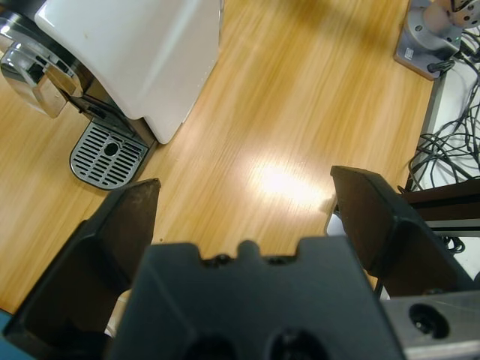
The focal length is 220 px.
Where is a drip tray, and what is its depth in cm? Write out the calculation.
Location: (106, 159)
Opposite edges: (76, 145), (135, 173)
Apparent size = sqrt((135 - 76)^2 + (173 - 145)^2) = 65 px
Physical size ≈ 8.3 cm
Depth = focal length * physical size / apparent size = 220 * 8.3 / 65 = 28.1 cm
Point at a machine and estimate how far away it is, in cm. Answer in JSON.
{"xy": [132, 63], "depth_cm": 18.0}
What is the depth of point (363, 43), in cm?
41.9
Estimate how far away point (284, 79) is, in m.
0.382
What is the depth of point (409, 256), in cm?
7.3
